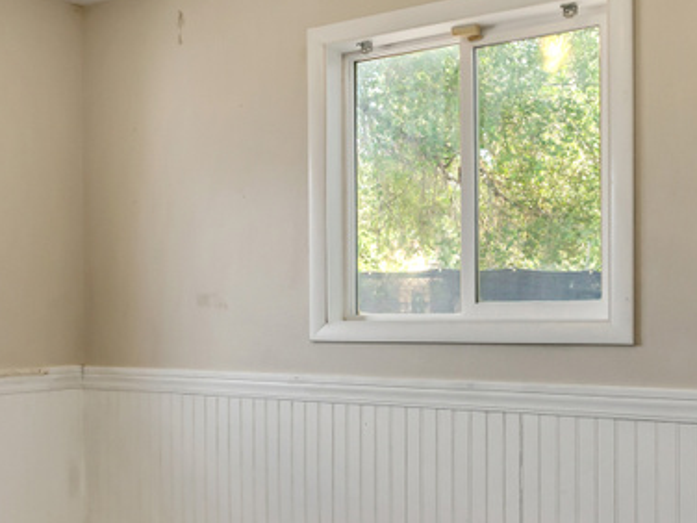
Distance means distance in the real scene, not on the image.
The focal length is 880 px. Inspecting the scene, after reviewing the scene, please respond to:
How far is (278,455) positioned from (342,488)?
262 millimetres

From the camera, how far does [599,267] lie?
251 centimetres

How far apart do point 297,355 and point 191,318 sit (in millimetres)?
478

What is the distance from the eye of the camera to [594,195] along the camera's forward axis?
2535 mm

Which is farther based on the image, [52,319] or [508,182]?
[52,319]

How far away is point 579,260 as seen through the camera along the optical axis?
2.55 m

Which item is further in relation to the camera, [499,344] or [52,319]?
[52,319]

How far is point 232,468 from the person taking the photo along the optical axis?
9.87 ft

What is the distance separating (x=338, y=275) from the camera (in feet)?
9.53

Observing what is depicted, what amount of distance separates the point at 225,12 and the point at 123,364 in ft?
4.44

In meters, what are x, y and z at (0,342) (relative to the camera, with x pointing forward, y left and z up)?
(3.09, 1.25, -0.30)

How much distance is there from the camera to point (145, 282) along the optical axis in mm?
3295

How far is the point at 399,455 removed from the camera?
269 centimetres

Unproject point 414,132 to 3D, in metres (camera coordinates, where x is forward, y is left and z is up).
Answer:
(2.87, -0.21, 0.41)

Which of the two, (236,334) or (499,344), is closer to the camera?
(499,344)

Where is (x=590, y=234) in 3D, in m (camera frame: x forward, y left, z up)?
(2.54, -0.68, 0.07)

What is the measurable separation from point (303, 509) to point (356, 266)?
828 millimetres

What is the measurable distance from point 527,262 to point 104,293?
5.49 feet

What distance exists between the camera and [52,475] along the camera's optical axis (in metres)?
3.22

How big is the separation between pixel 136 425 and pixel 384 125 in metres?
1.44

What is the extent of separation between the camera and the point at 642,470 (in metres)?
2.30
